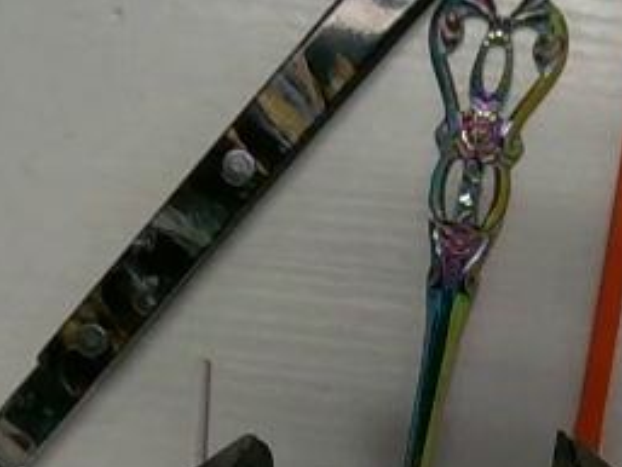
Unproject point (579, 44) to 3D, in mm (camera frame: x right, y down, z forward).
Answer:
(50, -35, 178)

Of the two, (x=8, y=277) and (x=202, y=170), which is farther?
(x=8, y=277)

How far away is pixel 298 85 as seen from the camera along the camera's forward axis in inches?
7.20

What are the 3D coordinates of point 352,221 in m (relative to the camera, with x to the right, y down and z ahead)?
(0.009, -0.002, 0.192)

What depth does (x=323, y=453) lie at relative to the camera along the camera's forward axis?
20.0 cm

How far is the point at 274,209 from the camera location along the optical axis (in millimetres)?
195

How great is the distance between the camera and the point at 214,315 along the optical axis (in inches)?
7.89

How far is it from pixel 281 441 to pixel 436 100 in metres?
0.08

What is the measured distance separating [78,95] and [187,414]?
6.8cm

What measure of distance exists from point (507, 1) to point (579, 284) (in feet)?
0.18

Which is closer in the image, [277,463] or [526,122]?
[526,122]

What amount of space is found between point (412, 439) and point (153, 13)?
0.321 ft

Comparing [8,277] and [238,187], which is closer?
[238,187]

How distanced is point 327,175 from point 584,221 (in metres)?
0.05

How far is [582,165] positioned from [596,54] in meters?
0.02

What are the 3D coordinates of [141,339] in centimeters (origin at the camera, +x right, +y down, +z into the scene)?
(-3.5, 2.3, 20.5)

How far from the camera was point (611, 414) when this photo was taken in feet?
0.61

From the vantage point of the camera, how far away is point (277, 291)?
7.75 inches

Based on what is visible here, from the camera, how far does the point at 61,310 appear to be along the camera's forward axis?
0.682 feet

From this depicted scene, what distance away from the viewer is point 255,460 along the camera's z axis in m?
0.14

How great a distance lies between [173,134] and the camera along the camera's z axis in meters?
0.20
